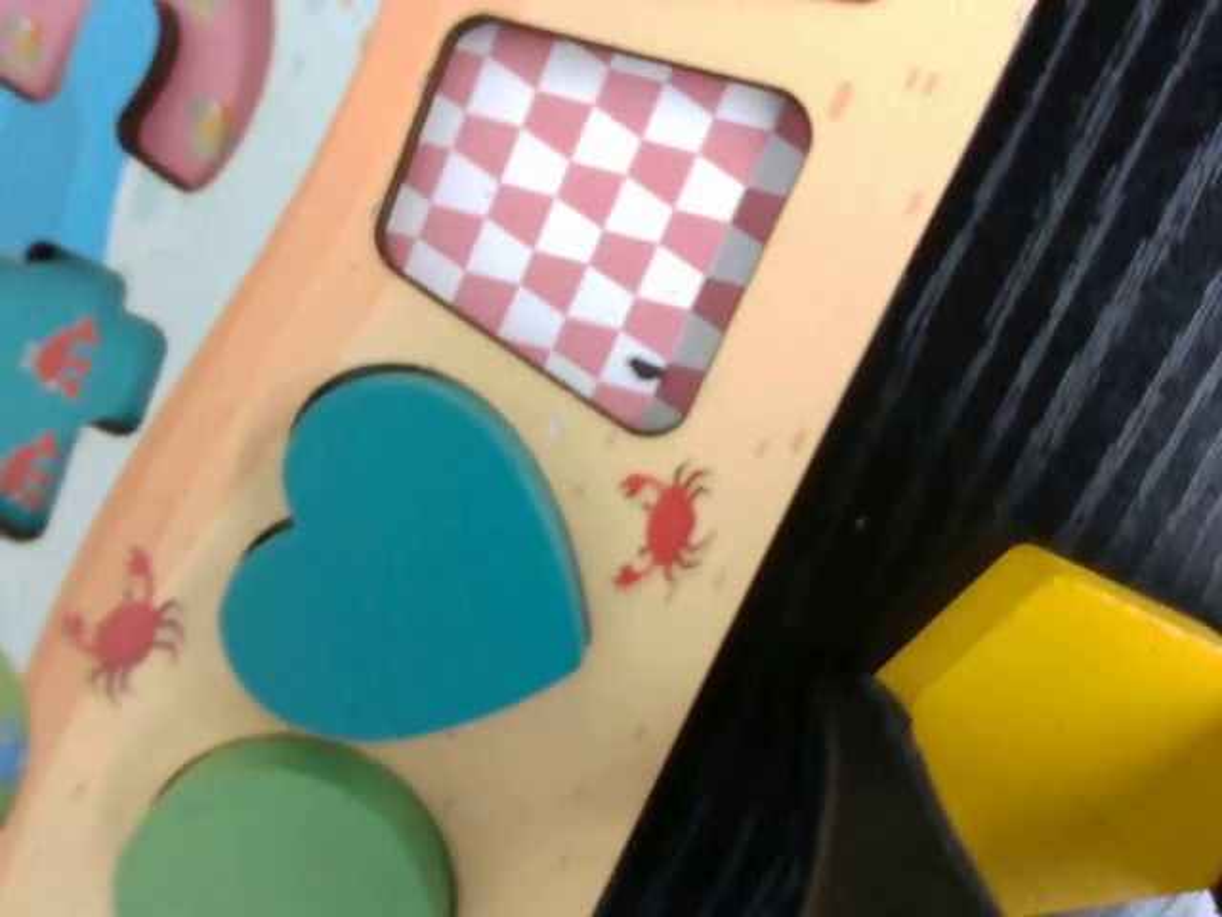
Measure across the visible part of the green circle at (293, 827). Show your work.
Physical size ≈ 2.8 cm
Endpoints: (140, 827), (434, 827)
Apparent size = 434 - 140 = 294 px
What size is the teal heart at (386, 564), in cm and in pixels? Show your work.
Physical size ≈ 3.4 cm
Endpoints: (328, 388), (442, 729)
Apparent size = sqrt((442 - 328)^2 + (729 - 388)^2) = 360 px
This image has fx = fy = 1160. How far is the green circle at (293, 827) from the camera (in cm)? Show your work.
Distance = focal length * physical size / apparent size = 1160 * 2.8 / 294 = 11.0 cm
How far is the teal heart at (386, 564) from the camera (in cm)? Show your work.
Distance = focal length * physical size / apparent size = 1160 * 3.4 / 360 = 11.0 cm
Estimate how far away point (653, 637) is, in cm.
11.3
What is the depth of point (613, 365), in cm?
10.9
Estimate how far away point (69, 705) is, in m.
0.116
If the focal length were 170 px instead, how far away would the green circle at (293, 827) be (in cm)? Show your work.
Distance = focal length * physical size / apparent size = 170 * 2.8 / 294 = 1.6 cm
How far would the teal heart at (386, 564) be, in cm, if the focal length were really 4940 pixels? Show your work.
Distance = focal length * physical size / apparent size = 4940 * 3.4 / 360 = 46.7 cm
